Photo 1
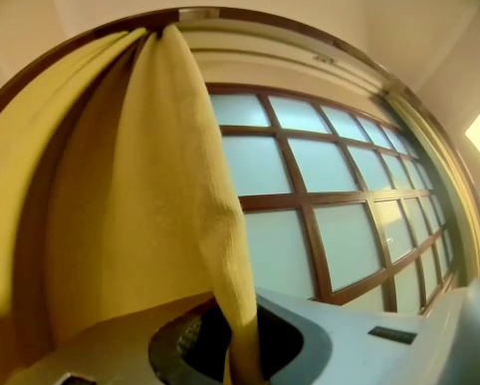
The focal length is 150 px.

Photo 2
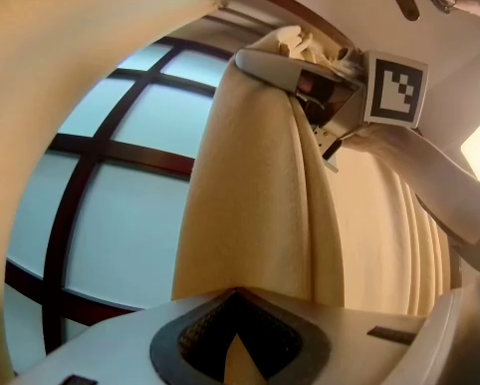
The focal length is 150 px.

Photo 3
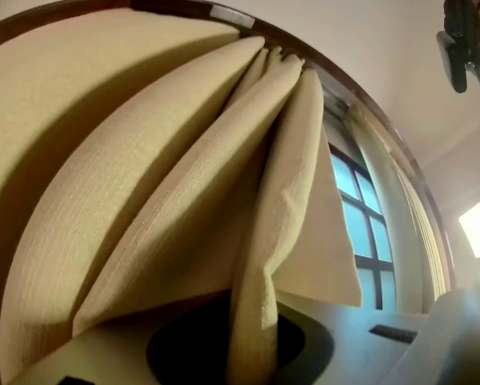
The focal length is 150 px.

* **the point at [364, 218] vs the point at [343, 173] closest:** the point at [364, 218]
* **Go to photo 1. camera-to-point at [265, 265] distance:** 11.9 inches
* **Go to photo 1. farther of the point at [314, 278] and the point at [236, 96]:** the point at [236, 96]
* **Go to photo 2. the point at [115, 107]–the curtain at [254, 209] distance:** 15.6 inches
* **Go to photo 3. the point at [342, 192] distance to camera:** 22.8 inches
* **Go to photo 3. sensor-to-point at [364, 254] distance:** 17.9 inches
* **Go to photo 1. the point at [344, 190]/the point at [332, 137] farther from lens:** the point at [332, 137]
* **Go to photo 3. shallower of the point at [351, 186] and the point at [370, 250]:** the point at [370, 250]
